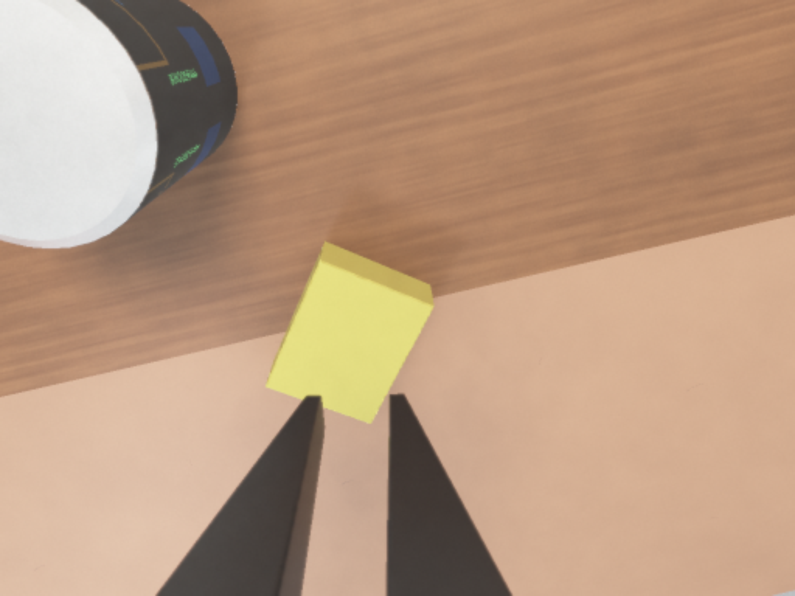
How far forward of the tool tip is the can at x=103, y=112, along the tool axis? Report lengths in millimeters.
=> It's 60 millimeters.
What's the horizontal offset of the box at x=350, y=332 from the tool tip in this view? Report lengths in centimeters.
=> From here, 1.4 centimeters left.
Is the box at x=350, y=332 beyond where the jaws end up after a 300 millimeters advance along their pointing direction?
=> no
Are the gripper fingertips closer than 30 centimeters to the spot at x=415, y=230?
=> yes
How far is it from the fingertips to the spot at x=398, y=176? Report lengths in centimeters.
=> Something like 17.0 centimeters.
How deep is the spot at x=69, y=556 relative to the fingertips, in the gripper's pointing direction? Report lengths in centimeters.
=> About 15.5 centimeters, forward only.
